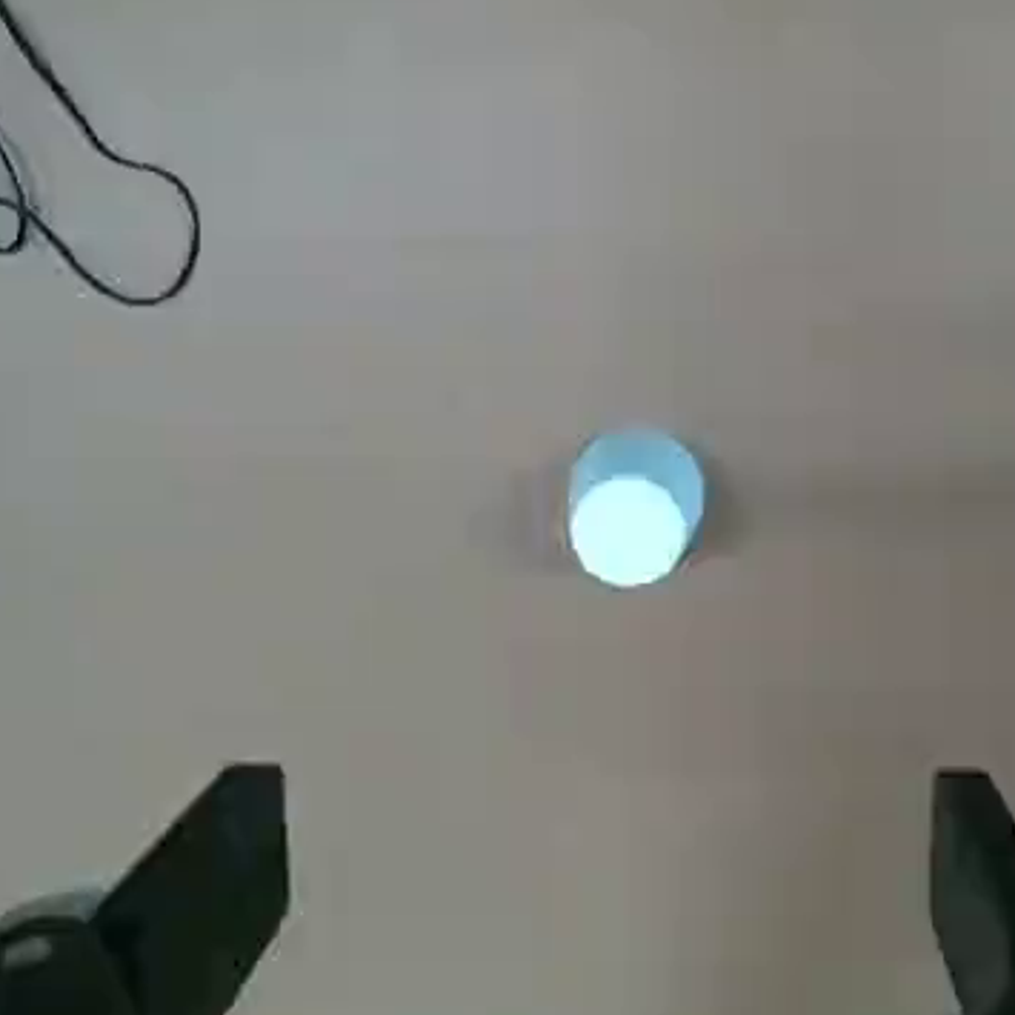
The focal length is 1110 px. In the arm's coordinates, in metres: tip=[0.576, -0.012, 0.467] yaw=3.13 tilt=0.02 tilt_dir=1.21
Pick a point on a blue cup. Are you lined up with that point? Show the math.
Blue cup: at (630, 513)
Where the gripper would land: (678, 399)
Gap right in the image ≈ -0.022 m
Gap up in the image ≈ -0.047 m
Image right, in the arm's axes = (cos(yaw), sin(yaw)) = (cos(3.13), sin(3.13)) = (-1.000, 0.012)
Image up, in the arm's axes = (-sin(yaw), cos(yaw)) = (-0.012, -1.000)
Move = gap right * image right + gap up * image up = -0.022 * (-1.000, 0.012) + (-0.047) * (-0.012, -1.000) = (0.023, 0.047) m
Goal = tip + move = (0.576, -0.012) + (0.023, 0.047) = (0.599, 0.035) m
Length of the move = sqrt(0.023^2 + 0.047^2) = 0.052 m
Lined up (within 0.02 m)? 0.052 >= 0.02, so no
